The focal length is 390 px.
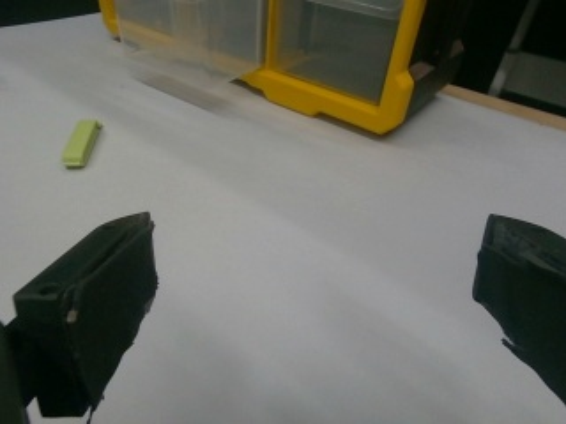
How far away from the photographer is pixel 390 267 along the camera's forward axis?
20.8 cm

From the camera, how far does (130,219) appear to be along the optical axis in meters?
0.086

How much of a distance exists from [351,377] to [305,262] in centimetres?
6.6

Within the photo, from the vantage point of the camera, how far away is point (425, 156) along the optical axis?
306mm

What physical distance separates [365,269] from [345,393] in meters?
0.069

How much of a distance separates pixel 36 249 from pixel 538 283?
0.220m

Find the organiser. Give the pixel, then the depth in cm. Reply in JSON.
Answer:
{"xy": [326, 53], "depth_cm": 32.0}

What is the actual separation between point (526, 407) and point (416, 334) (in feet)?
0.156

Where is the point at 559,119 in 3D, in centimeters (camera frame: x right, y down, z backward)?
(31.9, -10.7, -44.6)

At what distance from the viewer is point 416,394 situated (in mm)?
154

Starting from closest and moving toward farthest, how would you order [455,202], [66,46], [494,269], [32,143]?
[494,269], [455,202], [32,143], [66,46]

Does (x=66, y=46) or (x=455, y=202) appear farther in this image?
(x=66, y=46)

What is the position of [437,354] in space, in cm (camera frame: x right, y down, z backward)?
(6.8, 6.3, -16.9)

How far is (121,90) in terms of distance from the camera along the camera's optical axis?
14.30 inches

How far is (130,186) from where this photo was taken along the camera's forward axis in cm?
24.8

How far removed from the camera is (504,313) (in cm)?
8.0

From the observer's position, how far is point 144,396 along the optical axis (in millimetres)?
147

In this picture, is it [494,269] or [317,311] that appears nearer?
[494,269]
